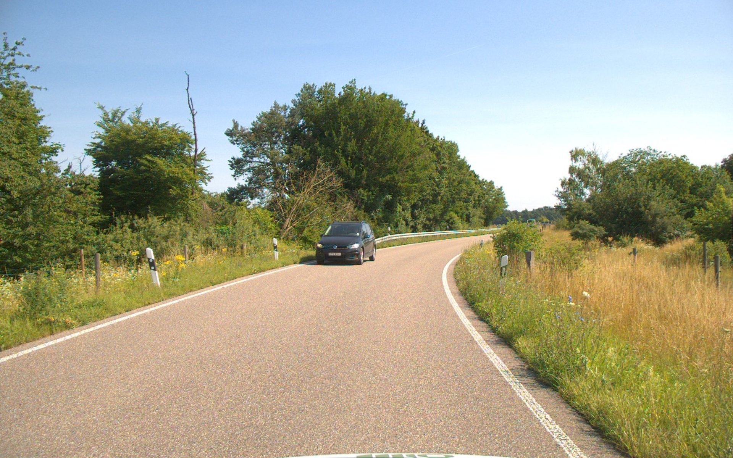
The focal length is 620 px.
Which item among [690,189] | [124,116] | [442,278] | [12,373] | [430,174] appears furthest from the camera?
[690,189]

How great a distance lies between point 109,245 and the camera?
25.5 m

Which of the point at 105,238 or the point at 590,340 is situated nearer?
the point at 590,340

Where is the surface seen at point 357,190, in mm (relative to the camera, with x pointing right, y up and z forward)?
(-1202, 2641, 49040)

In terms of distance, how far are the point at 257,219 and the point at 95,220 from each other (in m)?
8.69

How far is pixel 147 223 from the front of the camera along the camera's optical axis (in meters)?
27.3

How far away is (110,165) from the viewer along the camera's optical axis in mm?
31827

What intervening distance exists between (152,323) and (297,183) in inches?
1588

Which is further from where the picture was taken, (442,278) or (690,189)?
(690,189)

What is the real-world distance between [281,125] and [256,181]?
4654mm

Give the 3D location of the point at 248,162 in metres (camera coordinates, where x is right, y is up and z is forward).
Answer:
(-9.90, 4.77, 49.27)

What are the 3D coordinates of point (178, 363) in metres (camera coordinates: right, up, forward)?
(-2.07, -1.41, 6.59)

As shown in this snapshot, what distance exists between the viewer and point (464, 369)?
21.4 feet

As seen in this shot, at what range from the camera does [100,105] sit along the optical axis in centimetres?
3118

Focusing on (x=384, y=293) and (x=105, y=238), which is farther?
(x=105, y=238)

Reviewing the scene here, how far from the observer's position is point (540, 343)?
7.13 metres

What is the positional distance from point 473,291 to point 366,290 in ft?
8.77

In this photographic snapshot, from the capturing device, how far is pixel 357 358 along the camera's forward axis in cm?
702

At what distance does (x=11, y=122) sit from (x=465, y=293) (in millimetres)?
19868

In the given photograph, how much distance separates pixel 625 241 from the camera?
42053 mm

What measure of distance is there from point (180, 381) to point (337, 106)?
44.1 meters

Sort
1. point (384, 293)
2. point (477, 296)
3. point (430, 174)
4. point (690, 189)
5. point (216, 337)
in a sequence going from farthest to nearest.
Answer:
point (690, 189) > point (430, 174) > point (384, 293) > point (477, 296) > point (216, 337)

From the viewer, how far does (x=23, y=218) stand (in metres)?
22.3
